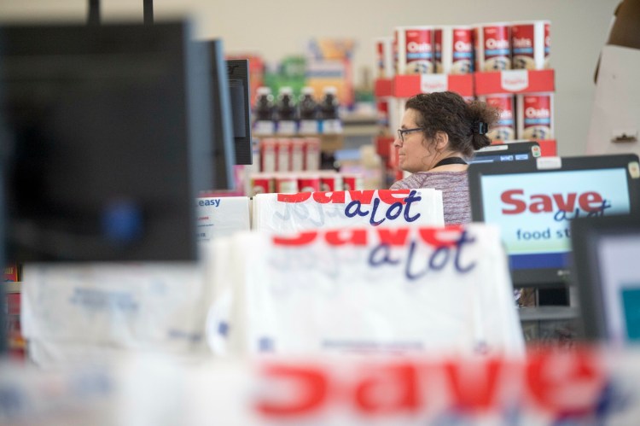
Prompt: Of the woman @ column 442, row 146 and the register display screen @ column 549, row 209, which has the smaller depth?
Response: register display screen

Prompt: Quick sanity check: the computer monitor @ column 220, row 119 more than 7 ft out from the camera? Yes or no?
Response: yes

Prompt: Need depth of the surface at column 288, row 306 from the camera. Report lengths in feet. No need to be exact. Digits only.
Response: 9

Prompt: Quick one: depth of the surface at column 587, row 265 (feet)? No need to be exact. Digits only.
Response: 8

Prompt: How much distance separates the camera from the surface at column 185, row 48 (feet)? No need to be exact. Digits only.
Response: 9

Prompt: distance from camera to the surface at column 634, row 199 (feet)? No need to be exact. Digits only.
Response: 10

Prompt: Give me the direct distance from the register display screen @ column 549, row 209 to the woman @ column 442, row 146. Report lengths in feet. No need to be exact. Digits only.
Response: 4

